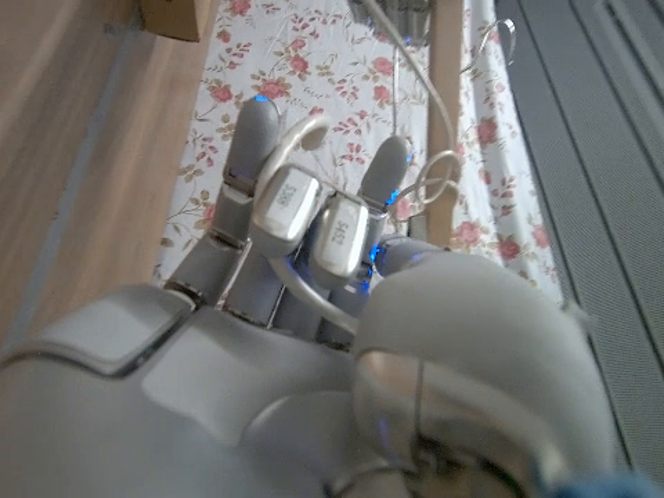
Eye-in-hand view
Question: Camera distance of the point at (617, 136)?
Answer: About 1532 millimetres.

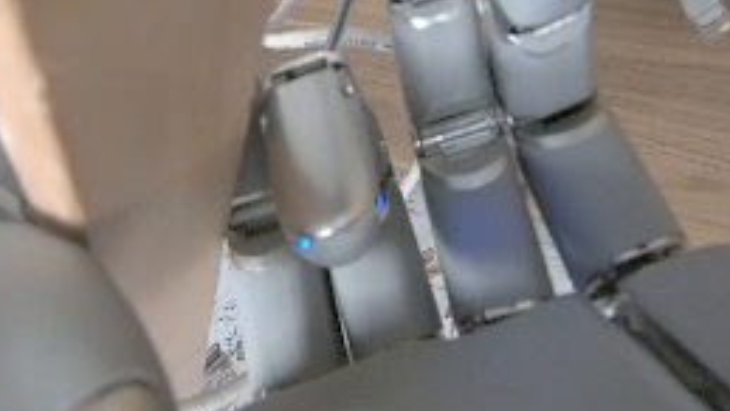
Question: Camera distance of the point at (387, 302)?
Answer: About 103 millimetres.

